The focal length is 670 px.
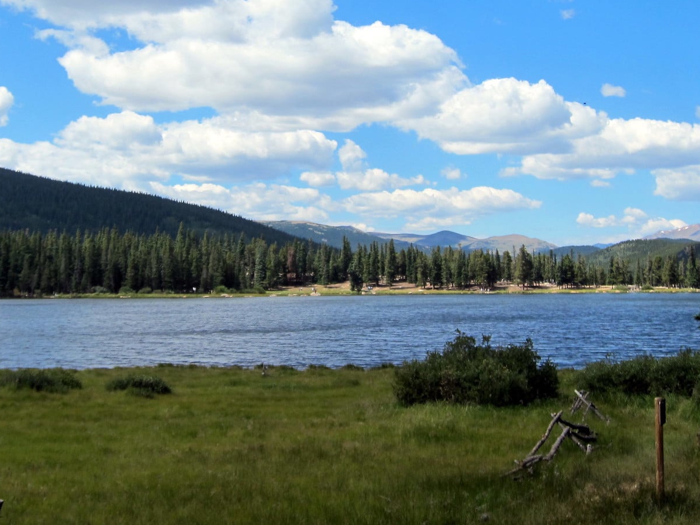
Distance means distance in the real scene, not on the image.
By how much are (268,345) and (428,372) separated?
44.9m

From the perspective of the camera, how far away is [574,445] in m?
17.5

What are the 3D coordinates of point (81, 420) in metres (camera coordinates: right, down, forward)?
(-9.66, 5.69, 23.60)

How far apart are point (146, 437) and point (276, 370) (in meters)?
25.0

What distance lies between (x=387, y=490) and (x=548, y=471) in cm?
371

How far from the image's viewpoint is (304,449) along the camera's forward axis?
59.4ft

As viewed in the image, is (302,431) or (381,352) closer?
(302,431)

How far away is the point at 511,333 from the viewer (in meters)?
78.1

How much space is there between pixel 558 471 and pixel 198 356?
49.4 metres

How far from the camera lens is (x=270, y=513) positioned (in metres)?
12.1

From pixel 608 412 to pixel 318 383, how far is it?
17.9 m

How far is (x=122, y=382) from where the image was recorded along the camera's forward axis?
3220cm

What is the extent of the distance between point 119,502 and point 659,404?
10.1 m

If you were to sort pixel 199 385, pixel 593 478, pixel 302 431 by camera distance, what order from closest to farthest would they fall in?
1. pixel 593 478
2. pixel 302 431
3. pixel 199 385

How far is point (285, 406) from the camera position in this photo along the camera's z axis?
27.9m

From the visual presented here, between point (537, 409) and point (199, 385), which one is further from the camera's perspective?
point (199, 385)

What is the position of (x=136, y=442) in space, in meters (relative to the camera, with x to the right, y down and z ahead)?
(-6.29, 5.31, 19.43)

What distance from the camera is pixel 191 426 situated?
22608mm

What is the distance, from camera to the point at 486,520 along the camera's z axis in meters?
11.6

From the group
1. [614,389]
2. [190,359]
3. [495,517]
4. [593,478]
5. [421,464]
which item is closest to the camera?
[495,517]

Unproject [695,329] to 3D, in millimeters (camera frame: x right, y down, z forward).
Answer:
(40714, 7921, 81123)

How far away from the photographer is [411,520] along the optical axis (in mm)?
11680

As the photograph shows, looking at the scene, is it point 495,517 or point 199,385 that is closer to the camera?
point 495,517
